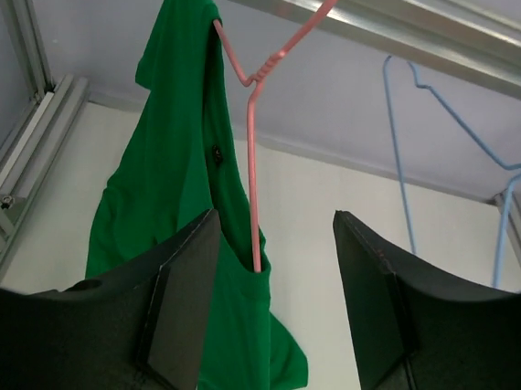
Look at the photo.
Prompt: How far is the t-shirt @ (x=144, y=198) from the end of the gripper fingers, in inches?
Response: 15.9

